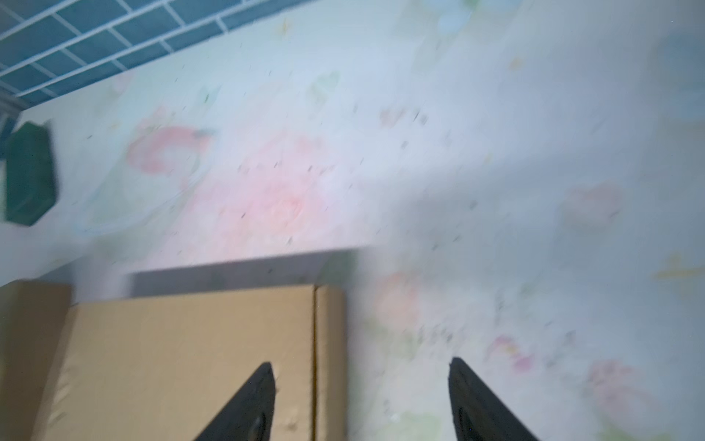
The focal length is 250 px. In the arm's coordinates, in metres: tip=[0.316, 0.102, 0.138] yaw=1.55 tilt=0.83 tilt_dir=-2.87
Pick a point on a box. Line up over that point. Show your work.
Box: pixel (155, 360)
Spot straight below the gripper: (402, 342)
Offset right in the picture ≈ -0.203 m
Offset up in the picture ≈ -0.012 m
Picture right, in the arm's axes = (cos(yaw), sin(yaw)) = (cos(1.55), sin(1.55)) = (0.021, 1.000)
Picture up, in the arm's axes = (-sin(yaw), cos(yaw)) = (-1.000, 0.021)
Move = offset right × picture right + offset up × picture up = -0.203 × (0.021, 1.000) + (-0.012) × (-1.000, 0.021) = (0.008, -0.203) m
Target = tip + move = (0.316, 0.102) + (0.008, -0.203) = (0.324, -0.101) m
Length of the move = √(0.008² + (-0.203)²) = 0.203 m
Lined up already (within 0.02 m)? 0.203 ≥ 0.02, so no
